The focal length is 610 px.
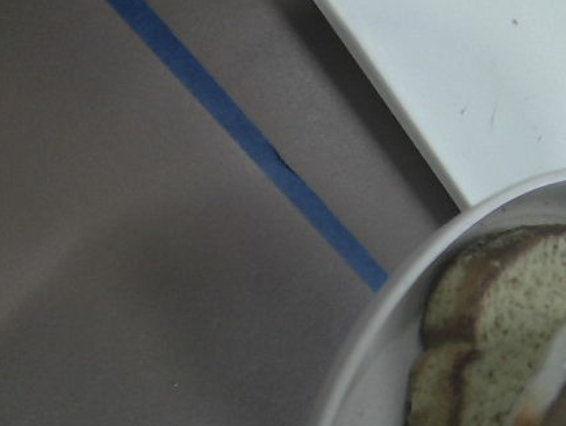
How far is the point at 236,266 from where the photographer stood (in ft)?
0.750

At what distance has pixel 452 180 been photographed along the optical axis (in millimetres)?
262

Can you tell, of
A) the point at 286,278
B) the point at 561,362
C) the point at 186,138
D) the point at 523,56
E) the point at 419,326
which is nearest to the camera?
the point at 561,362

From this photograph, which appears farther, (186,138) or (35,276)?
(186,138)

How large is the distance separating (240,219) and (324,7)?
84mm

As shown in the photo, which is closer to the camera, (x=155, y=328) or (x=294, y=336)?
(x=155, y=328)

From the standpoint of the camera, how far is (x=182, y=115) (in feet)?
0.699

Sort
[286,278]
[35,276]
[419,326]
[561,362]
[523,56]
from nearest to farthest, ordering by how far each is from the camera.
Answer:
[561,362] < [419,326] < [35,276] < [286,278] < [523,56]

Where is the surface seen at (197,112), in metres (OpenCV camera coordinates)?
(-0.031, -0.036, 0.215)

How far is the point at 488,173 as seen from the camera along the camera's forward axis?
0.282 metres

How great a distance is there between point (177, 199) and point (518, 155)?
166 millimetres

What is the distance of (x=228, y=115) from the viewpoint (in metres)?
0.221

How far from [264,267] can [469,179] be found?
105 millimetres

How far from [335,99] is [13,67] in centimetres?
11.9

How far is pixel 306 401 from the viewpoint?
0.820 feet

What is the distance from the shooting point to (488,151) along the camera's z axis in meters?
0.281

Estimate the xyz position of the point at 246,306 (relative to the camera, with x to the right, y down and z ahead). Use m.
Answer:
(-0.014, 0.036, 0.232)

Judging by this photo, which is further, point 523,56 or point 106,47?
point 523,56

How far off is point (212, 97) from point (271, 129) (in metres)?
0.026

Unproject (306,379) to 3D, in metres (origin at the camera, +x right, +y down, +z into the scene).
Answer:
(0.010, 0.069, 0.249)

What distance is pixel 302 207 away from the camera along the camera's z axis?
9.45 inches

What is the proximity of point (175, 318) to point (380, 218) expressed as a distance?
0.319 feet

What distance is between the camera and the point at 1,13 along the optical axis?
7.19 inches
